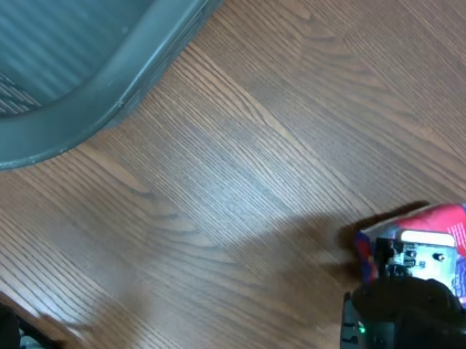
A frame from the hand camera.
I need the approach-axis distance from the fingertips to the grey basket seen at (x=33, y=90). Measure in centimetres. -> 33 centimetres along the approach axis.
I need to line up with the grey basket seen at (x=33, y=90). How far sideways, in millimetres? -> 183 millimetres left or so.
